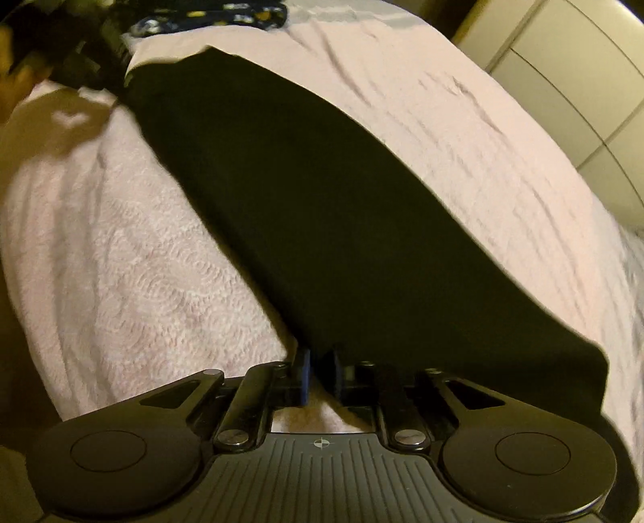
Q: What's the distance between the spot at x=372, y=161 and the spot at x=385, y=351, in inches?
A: Approximately 7.1 inches.
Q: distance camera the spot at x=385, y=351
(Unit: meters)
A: I'd estimate 0.169 meters.
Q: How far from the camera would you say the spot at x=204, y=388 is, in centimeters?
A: Close to 7.8 centimeters.
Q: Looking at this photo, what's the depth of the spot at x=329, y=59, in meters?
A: Approximately 0.404 meters.
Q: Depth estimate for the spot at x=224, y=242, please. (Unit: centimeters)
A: I'd estimate 17.7 centimeters.
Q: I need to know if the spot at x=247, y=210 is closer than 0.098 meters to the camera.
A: No
